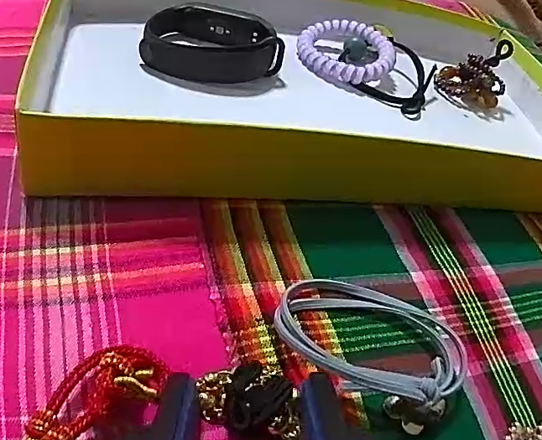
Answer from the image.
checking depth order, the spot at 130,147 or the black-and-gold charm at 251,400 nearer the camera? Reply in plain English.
The black-and-gold charm at 251,400.

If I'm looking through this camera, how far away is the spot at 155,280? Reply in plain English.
Roughly 149 mm.

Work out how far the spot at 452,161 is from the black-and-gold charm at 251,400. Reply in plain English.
Around 118 mm.

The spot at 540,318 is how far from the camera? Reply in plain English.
The spot at 540,318 sits about 178 mm away.

